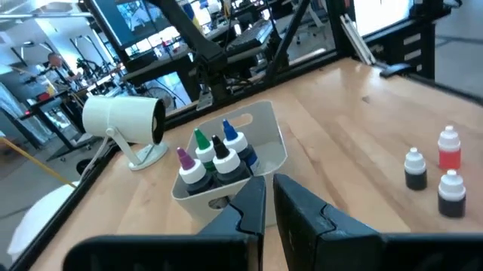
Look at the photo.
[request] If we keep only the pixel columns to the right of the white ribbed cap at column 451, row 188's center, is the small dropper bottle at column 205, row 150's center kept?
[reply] no
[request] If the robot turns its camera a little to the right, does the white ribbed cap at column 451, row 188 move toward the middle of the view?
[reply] yes
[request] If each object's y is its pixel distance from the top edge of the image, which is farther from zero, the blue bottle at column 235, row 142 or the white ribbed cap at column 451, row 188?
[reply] the white ribbed cap
